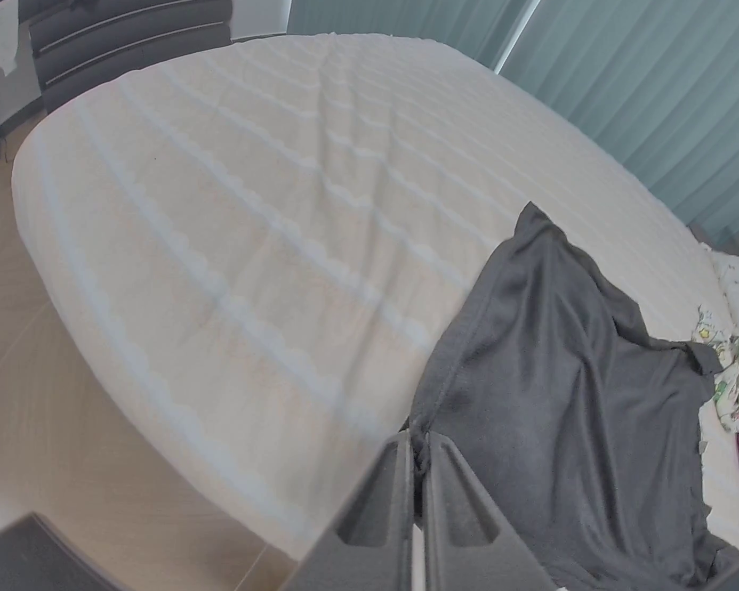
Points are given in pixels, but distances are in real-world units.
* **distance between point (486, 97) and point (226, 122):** 670 mm
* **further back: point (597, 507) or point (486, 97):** Point (486, 97)
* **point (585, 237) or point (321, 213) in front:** Point (321, 213)
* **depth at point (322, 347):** 191 mm
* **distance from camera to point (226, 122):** 294 mm
